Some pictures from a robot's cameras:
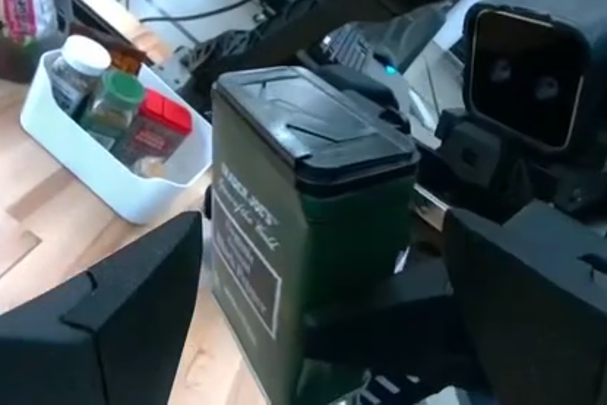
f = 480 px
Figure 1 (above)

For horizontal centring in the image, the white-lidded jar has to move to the right.
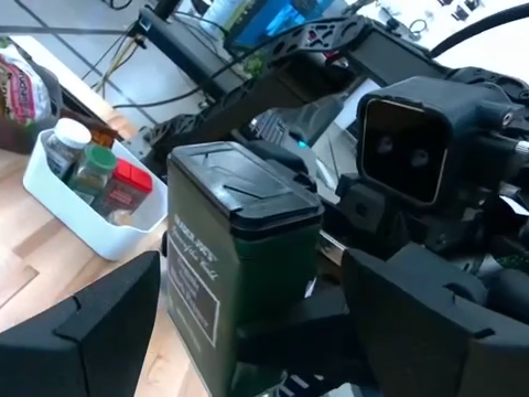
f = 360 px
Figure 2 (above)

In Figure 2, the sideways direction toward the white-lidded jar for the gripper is left.
